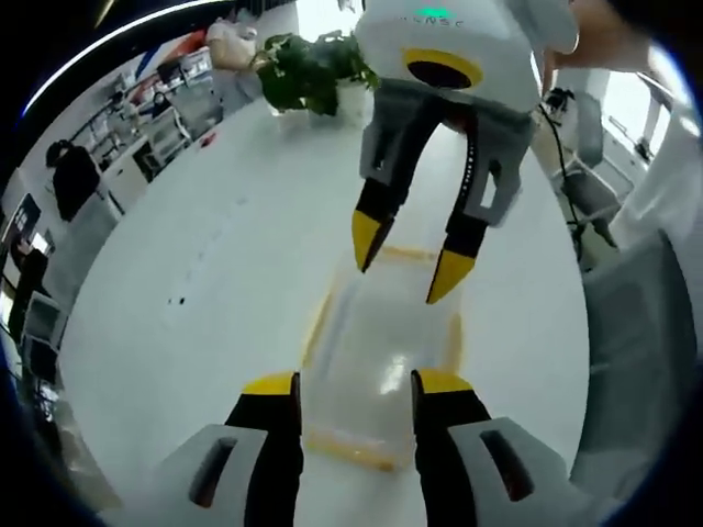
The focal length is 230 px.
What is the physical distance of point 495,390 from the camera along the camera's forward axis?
0.19m

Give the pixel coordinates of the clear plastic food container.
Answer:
(379, 349)

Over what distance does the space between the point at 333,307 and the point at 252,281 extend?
0.391ft

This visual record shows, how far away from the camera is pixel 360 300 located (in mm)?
261

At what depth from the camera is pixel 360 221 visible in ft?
0.52

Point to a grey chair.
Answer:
(636,329)

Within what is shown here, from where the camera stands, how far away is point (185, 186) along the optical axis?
47.4 centimetres

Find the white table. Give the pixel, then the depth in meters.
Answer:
(209, 275), 0.301 meters

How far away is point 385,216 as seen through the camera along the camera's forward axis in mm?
152

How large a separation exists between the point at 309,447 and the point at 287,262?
22.5 cm

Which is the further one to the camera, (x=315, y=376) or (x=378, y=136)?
(x=315, y=376)

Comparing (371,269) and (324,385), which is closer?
(324,385)

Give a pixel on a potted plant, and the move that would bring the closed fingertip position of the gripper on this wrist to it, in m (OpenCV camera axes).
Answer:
(307, 69), offset (-0.109, -0.482, 0.249)

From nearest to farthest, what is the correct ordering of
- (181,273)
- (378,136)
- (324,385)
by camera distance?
(378,136) → (324,385) → (181,273)

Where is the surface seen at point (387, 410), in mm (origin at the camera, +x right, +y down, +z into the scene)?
(29, 140, 193)

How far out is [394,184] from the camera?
141mm

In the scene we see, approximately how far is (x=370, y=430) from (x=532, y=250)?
1.048ft

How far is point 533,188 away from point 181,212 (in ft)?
2.47

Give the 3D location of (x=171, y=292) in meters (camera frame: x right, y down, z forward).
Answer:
(-0.302, 0.045, 0.290)

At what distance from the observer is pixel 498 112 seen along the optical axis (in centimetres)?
8.0

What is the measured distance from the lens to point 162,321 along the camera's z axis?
26.1cm
